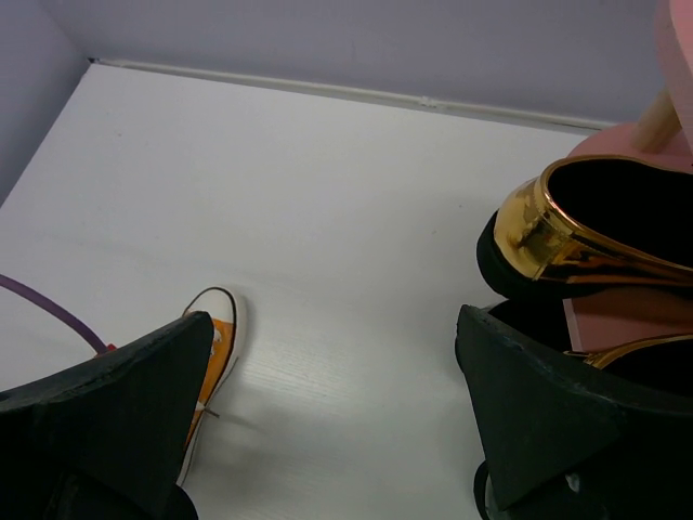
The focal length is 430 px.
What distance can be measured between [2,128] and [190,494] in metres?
0.625

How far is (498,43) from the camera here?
1.733 ft

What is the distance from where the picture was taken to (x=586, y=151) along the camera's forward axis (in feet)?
1.169

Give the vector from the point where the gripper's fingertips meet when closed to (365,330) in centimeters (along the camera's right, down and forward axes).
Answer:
(2.5, 6.2, 36.3)

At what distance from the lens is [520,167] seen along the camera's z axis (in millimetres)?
576

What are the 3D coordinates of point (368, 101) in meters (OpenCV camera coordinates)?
(0.031, -0.247, 0.651)

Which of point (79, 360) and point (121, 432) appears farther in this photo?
point (79, 360)

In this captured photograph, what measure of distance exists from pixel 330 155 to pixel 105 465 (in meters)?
0.566

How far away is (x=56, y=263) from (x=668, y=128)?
2.343 ft

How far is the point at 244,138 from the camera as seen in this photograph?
2.111ft

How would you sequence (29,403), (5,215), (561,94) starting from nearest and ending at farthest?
(29,403) < (561,94) < (5,215)

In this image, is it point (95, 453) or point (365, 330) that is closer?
point (95, 453)

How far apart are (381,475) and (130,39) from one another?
2.473ft

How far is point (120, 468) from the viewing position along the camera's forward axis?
0.090 meters

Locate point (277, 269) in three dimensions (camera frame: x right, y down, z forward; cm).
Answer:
(-9.2, 0.8, 55.5)

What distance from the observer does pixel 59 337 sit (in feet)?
1.807

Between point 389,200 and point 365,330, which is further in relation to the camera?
point 389,200

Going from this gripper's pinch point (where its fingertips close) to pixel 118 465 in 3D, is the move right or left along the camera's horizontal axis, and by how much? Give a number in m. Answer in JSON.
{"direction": "left", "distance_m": 0.043}

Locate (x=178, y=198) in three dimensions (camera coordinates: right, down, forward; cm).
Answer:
(-24.5, -9.3, 61.4)

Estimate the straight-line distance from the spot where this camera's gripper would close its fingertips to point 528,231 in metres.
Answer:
0.164

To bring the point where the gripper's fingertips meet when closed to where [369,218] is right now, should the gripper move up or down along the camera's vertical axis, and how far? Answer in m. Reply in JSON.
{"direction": "up", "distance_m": 0.079}

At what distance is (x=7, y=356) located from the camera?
21.56 inches

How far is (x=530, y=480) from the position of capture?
0.299 feet

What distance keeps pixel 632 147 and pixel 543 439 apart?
35.7 centimetres

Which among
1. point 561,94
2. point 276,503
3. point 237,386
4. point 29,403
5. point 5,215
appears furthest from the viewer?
point 5,215

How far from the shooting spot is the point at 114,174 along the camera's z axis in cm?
64.3

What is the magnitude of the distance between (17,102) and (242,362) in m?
0.573
